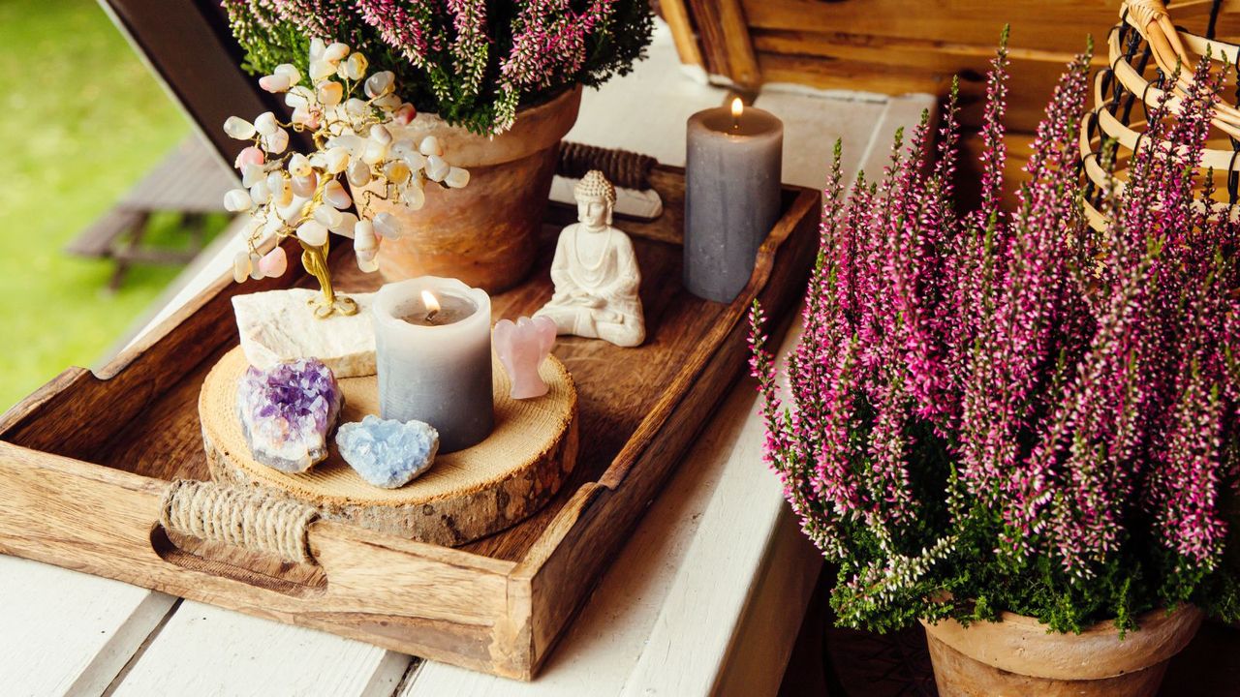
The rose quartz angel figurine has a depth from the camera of 96.1 centimeters.
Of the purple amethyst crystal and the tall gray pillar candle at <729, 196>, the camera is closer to the purple amethyst crystal.
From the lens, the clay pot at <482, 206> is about 106.4 centimeters away.
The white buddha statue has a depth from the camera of 105.8 centimeters.
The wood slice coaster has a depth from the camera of 89.3 centimeters.
